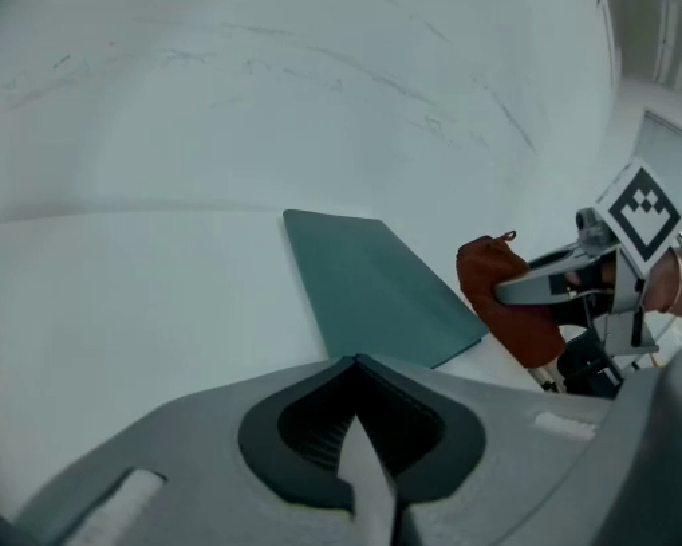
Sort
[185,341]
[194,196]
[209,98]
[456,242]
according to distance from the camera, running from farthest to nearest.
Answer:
[456,242] > [194,196] > [209,98] > [185,341]

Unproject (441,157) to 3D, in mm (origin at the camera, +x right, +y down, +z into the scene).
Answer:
(183, -213, 311)

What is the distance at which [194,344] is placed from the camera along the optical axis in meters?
0.104

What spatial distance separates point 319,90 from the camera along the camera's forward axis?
186 millimetres

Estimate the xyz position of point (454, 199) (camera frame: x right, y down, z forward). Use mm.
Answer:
(257, -166, 397)

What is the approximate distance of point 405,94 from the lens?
217 millimetres

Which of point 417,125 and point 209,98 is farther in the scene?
point 417,125

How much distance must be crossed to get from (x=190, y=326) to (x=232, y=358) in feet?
0.115

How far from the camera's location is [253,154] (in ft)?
0.692

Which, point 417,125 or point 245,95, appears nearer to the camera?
point 245,95

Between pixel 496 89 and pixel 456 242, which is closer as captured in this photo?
pixel 496 89

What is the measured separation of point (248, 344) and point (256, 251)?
96mm

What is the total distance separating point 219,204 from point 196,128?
0.310ft

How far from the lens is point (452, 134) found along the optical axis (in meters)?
0.285

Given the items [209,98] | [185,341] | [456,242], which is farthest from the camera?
[456,242]

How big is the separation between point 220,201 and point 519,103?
644 millimetres

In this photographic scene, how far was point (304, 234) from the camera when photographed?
0.684 feet

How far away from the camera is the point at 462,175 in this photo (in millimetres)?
358

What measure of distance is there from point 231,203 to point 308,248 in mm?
135

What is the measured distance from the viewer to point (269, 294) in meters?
0.150

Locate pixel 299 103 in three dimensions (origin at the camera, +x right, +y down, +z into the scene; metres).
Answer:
(-0.053, -0.195, 0.190)

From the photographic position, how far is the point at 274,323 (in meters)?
0.132
